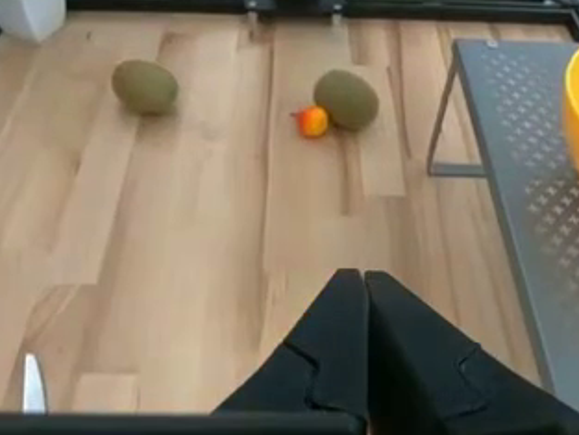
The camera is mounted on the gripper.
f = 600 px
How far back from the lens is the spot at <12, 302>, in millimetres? Roughly 501 millimetres
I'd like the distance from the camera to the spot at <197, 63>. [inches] Roughly 27.8 inches
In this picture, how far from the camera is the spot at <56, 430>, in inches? Roughly 1.5 inches
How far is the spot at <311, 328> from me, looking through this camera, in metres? Roughly 0.081 metres
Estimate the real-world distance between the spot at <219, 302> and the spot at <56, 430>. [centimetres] Roughly 47.4 centimetres
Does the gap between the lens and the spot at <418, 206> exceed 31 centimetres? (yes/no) Yes
